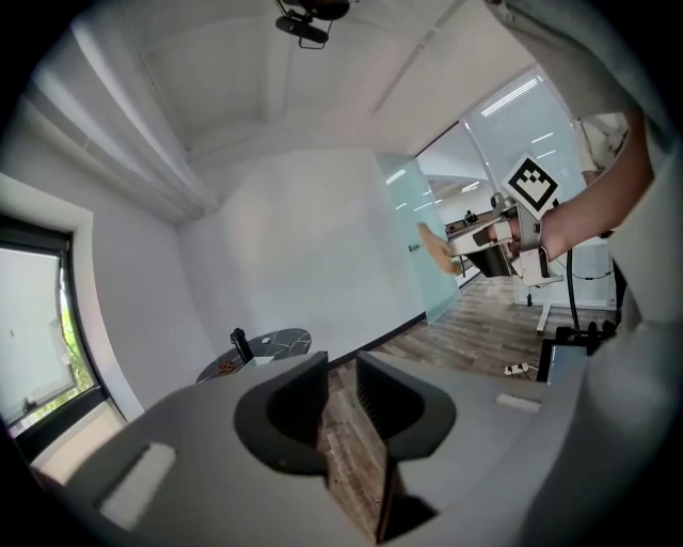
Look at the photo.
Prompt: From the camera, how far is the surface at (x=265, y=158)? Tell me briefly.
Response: 1.5 m from the camera.

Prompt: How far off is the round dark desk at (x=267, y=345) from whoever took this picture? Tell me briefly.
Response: I'd estimate 1.0 m.

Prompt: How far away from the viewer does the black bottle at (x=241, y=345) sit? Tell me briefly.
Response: About 0.8 m from the camera.

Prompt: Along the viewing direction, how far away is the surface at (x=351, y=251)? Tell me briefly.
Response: Roughly 1.7 m.

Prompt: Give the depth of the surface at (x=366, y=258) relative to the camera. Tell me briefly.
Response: It's about 1.7 m away.

